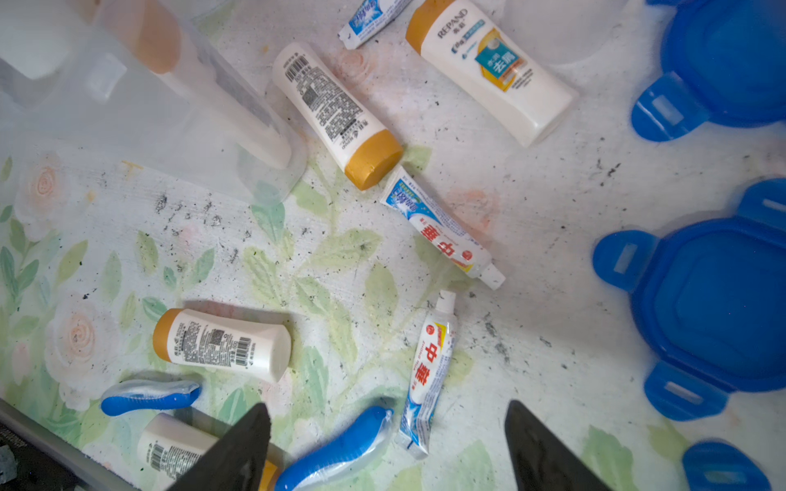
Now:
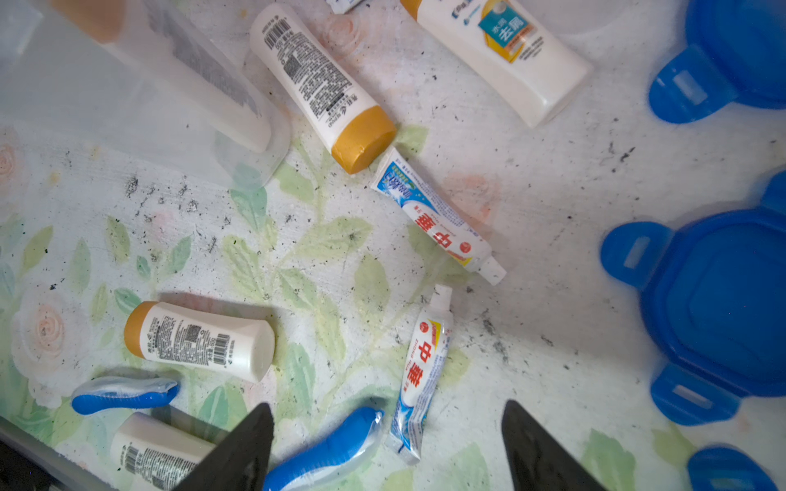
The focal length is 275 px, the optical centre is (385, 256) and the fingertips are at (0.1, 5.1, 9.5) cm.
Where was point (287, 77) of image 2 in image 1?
[305, 105]
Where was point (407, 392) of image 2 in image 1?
[415, 390]
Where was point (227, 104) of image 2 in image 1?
[257, 125]
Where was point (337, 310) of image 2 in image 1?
[349, 315]
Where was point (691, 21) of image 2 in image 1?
[665, 52]
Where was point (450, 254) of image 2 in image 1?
[454, 261]
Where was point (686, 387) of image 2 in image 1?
[677, 384]
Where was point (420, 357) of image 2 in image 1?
[427, 358]
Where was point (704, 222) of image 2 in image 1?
[685, 230]
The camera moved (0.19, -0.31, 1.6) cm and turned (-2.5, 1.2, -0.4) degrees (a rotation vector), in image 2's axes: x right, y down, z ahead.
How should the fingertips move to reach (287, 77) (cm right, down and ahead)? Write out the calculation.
Match in image 1: (305, 105)
Lens distortion: small
Without the rotation = (305, 105) rotated by (2.5, -1.2, 0.4) degrees = (298, 87)
Parallax in x = 298 - 287 = 11 px
Pixels from centre = 298 - 385 = -87 px
Depth = (focal length * move right - pixels from centre * move ahead) / parallax = (275 * 0.19 - (-87) * 1.6) / 11 = (52.25 - (-139.2)) / 11 = 191.45 / 11 = 17.4 cm
Right of the camera ≈ -6.2 cm
Down from the camera ≈ -10.6 cm
From the fingertips = (right, down, depth) - fingertips = (-6.2, -10.6, 17.4) - (0.1, 5.1, 9.5) = (-6.3, -15.7, 7.9) cm
Would the fingertips close on that exact spot? no
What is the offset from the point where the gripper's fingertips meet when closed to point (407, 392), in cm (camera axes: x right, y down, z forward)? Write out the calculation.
Match in image 1: (415, 390)
Lens distortion: small
Without the rotation = (415, 390) rotated by (2.5, -1.2, 0.4) degrees = (408, 375)
Parallax in y = 375 - 392 = -17 px
Pixels from centre = 375 - 256 = 119 px
Depth = (focal length * move down - pixels from centre * move ahead) / parallax = (275 * (-0.31) - 119 * 1.6) / (-17) = (-85.25 - 190.4) / (-17) = -275.65 / (-17) = 16.2 cm
Right of the camera ≈ 1.3 cm
Down from the camera ≈ 7.5 cm
From the fingertips = (right, down, depth) - fingertips = (1.3, 7.5, 16.2) - (0.1, 5.1, 9.5) = (1.2, 2.4, 6.7) cm
Would the fingertips close on that exact spot? no
